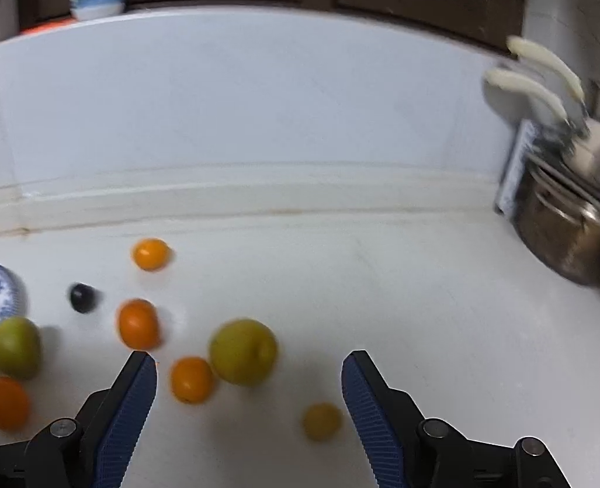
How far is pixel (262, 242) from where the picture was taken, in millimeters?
approximately 401 millimeters
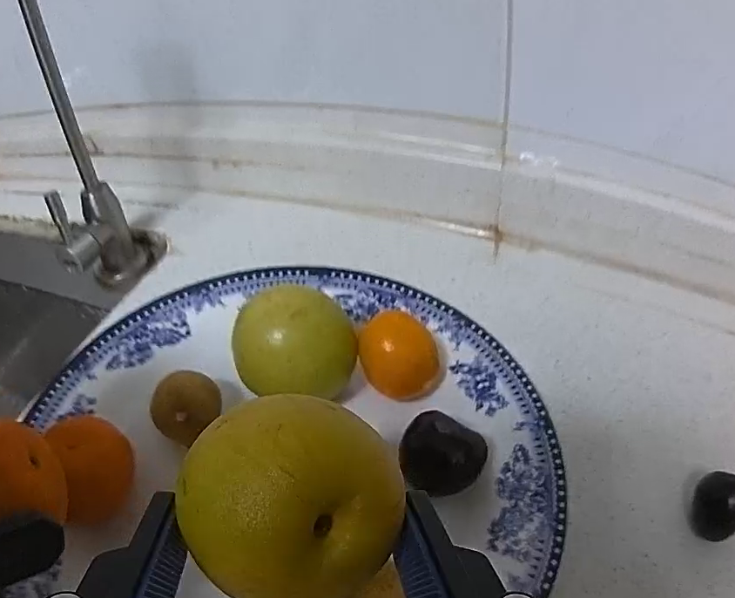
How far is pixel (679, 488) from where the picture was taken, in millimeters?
approximately 181 millimeters
